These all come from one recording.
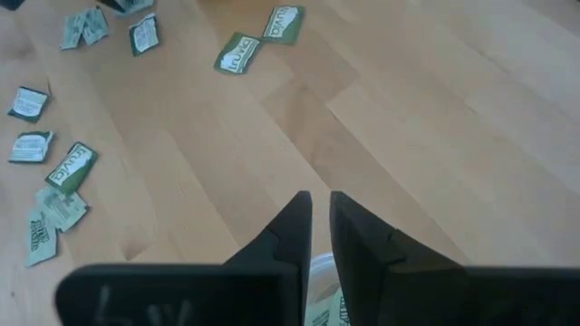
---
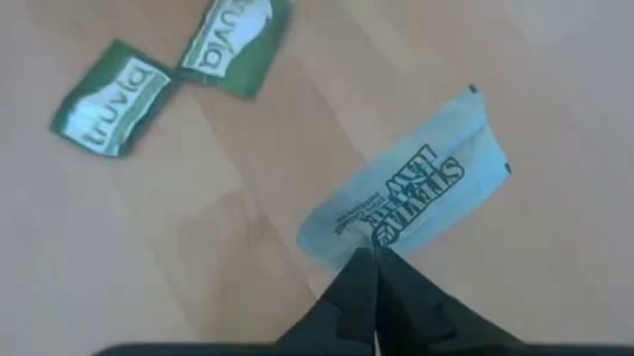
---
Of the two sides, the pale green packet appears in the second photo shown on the left.
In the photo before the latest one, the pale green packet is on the left.
